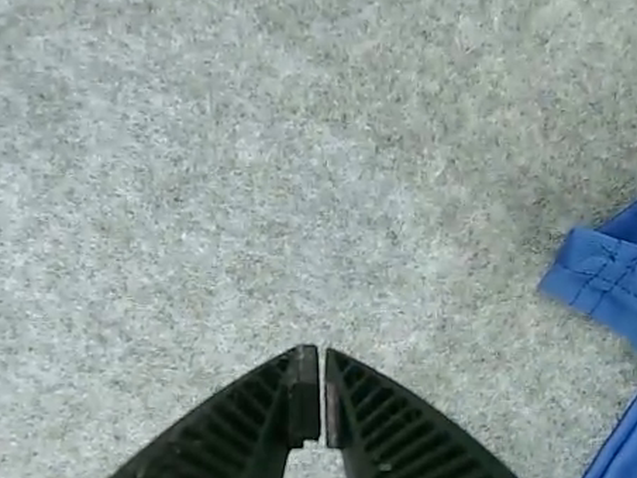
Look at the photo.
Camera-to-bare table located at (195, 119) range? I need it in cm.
Its depth is about 20 centimeters.
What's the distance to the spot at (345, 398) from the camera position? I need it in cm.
Maybe 12 centimeters.
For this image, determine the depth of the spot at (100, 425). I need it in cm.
It's 23 centimeters away.
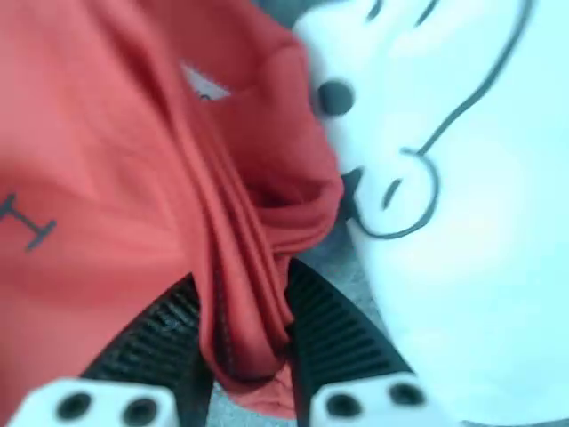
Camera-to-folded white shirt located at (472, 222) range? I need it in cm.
Its depth is about 12 centimeters.
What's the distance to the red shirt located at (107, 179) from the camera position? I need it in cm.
Maybe 12 centimeters.
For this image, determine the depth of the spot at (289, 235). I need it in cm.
It's 11 centimeters away.
